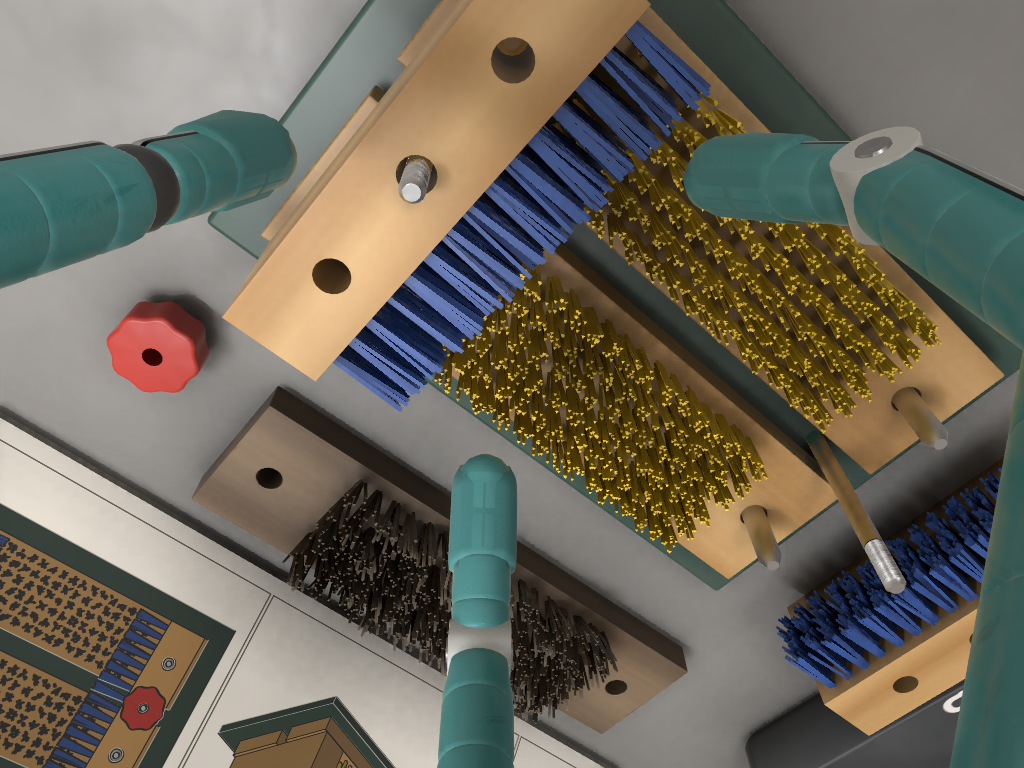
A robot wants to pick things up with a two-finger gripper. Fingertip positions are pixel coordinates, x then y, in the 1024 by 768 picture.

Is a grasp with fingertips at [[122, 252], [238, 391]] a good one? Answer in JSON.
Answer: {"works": true}

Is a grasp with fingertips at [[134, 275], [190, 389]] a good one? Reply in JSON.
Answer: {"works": true}

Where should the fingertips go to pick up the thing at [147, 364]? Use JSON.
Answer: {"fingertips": [[98, 289], [234, 376]]}

